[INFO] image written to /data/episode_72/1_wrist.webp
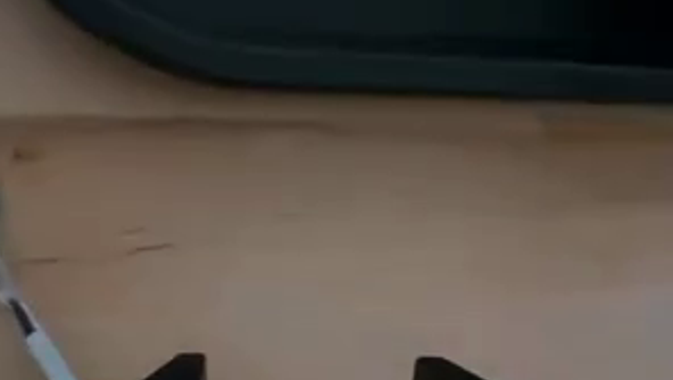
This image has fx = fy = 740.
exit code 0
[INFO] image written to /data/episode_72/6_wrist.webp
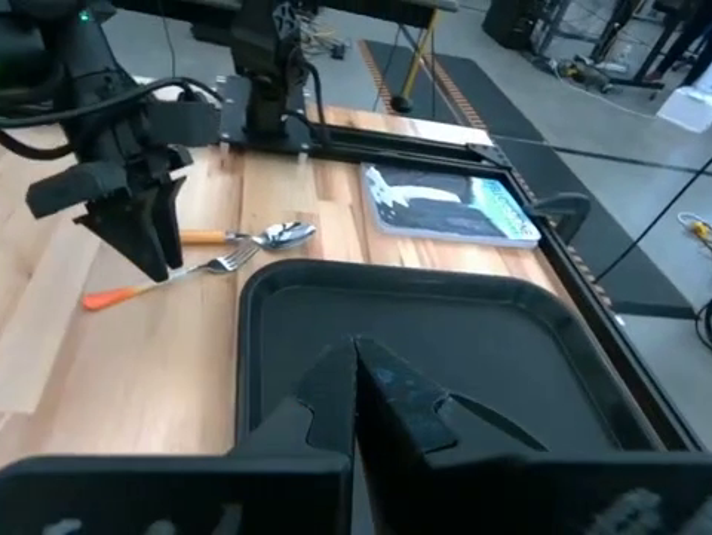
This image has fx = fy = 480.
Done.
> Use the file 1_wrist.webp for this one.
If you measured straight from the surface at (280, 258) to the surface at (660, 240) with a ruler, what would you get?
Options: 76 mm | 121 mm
121 mm
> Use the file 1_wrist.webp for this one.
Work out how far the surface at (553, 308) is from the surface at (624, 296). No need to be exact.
26 mm
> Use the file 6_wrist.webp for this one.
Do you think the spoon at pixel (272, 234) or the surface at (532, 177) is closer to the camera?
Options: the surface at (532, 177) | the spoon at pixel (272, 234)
the spoon at pixel (272, 234)
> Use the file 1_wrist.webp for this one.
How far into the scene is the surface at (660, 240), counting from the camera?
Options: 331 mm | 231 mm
231 mm
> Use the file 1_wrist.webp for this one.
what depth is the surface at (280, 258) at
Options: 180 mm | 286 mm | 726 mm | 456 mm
180 mm
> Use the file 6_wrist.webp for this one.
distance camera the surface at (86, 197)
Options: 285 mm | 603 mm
285 mm
